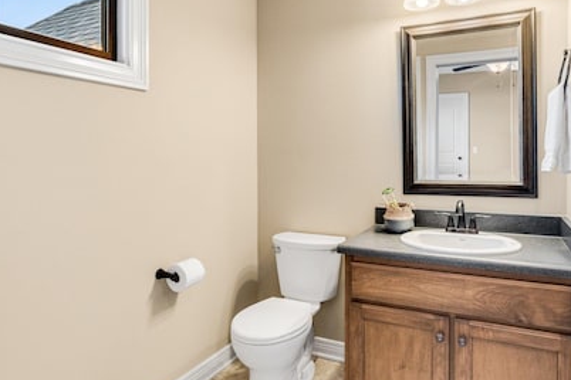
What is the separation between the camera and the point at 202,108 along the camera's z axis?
219 centimetres

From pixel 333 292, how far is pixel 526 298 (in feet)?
3.64

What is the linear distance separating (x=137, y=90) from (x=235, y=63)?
0.74 m

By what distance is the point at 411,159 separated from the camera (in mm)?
2068

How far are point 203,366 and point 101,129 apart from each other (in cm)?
139

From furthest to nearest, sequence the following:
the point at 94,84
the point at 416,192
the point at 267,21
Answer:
the point at 267,21 → the point at 416,192 → the point at 94,84

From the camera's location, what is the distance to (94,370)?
1811 mm

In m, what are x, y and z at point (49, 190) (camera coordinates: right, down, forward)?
(-0.86, -0.01, 1.59)

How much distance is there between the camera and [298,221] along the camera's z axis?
249 centimetres

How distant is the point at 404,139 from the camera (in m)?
2.07

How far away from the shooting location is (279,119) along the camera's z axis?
2.51 metres

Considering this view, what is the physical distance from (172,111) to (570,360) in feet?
6.78

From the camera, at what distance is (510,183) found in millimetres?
1825

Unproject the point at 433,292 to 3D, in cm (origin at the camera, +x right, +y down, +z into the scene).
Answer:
(65, 44, 160)

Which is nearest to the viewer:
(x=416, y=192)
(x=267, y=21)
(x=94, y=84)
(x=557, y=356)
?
(x=557, y=356)

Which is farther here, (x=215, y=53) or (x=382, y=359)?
(x=215, y=53)

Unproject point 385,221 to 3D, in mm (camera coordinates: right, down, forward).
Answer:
(555, 168, 2019)

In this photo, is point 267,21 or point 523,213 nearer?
point 523,213

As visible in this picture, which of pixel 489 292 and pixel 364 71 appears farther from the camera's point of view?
pixel 364 71

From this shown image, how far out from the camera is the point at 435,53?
1.95 metres

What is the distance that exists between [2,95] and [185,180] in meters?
0.86

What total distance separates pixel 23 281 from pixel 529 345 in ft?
6.20

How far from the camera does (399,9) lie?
2.02 meters
